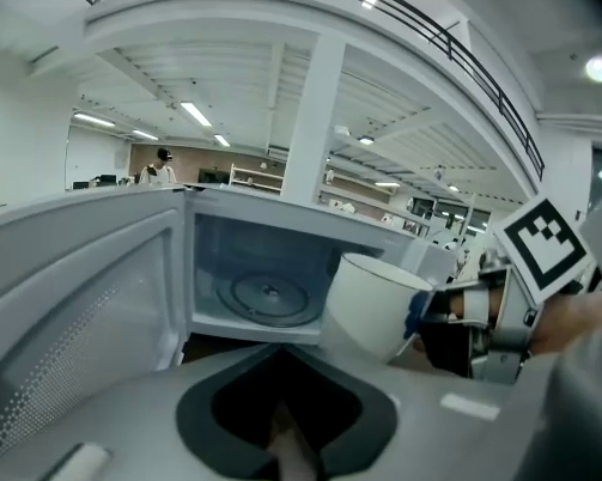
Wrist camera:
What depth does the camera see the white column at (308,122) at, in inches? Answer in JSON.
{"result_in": 44.1}

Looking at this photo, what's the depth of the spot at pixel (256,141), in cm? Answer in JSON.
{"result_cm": 429.4}

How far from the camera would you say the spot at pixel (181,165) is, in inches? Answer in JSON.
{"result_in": 170.0}

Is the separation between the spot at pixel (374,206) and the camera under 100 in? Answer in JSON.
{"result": true}

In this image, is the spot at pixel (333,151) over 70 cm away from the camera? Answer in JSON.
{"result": true}

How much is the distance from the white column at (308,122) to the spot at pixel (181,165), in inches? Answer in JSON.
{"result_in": 190.8}

